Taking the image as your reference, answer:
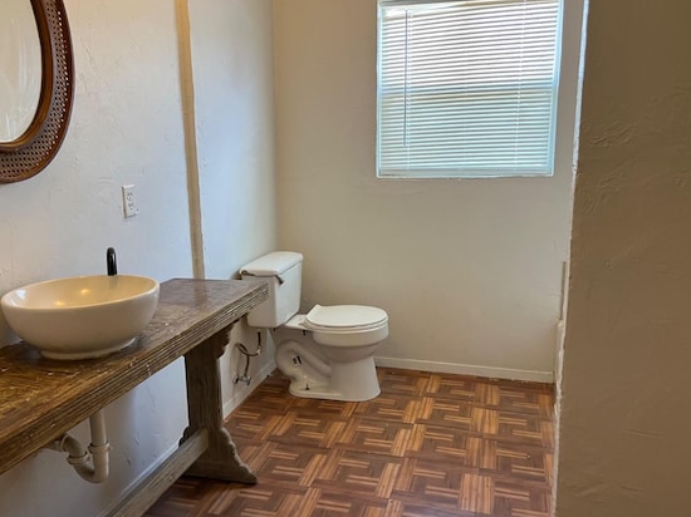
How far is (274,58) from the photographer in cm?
317

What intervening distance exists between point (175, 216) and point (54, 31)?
2.72 feet

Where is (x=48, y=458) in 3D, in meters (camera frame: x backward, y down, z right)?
(-1.71, 0.59, -0.88)

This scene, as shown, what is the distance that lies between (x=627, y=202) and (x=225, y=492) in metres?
1.73

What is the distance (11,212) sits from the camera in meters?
1.55

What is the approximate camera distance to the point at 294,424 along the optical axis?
107 inches

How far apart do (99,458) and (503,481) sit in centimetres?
145

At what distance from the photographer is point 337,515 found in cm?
203

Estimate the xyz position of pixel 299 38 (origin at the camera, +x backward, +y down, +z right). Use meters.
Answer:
(-3.13, -1.17, -0.24)

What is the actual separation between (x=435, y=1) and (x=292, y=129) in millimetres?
974

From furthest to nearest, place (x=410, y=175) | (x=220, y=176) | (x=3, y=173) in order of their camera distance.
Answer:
(x=410, y=175)
(x=220, y=176)
(x=3, y=173)

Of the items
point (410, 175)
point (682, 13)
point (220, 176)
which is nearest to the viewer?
point (682, 13)

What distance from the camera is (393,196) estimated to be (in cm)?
316

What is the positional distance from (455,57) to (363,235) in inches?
40.5

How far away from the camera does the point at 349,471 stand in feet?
7.56

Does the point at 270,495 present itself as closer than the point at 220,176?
Yes

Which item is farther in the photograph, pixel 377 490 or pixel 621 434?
pixel 377 490

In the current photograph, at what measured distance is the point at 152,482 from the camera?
5.91 ft

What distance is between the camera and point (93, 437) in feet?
5.27

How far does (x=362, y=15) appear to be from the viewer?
303cm

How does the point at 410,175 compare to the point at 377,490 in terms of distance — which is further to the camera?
the point at 410,175

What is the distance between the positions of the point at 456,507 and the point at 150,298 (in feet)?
4.38

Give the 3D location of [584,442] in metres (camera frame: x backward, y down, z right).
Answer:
(-1.28, 0.40, 0.52)
